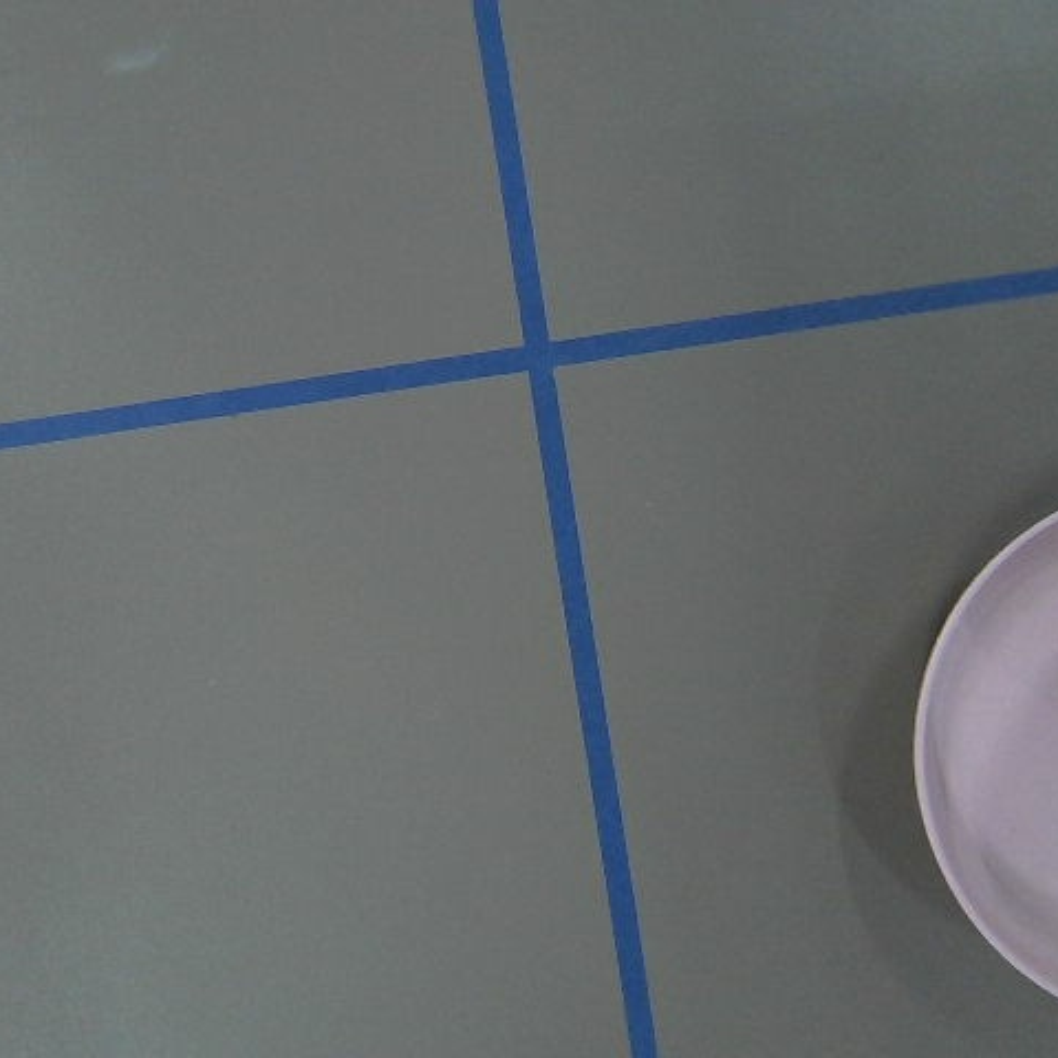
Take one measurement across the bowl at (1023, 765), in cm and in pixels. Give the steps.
Actual span ≈ 15.9 cm
Edge pixels: (1027, 532), (1027, 973)
Span in pixels = 973 - 532 = 441 px
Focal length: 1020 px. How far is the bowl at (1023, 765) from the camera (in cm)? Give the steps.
Depth = focal length * actual span / span in pixels = 1020 * 15.9 / 441 = 36.8 cm
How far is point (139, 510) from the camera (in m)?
0.406
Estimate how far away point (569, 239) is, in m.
0.407
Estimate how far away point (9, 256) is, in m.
0.410
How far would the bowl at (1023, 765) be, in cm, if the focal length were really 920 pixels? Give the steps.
Depth = focal length * actual span / span in pixels = 920 * 15.9 / 441 = 33.2 cm
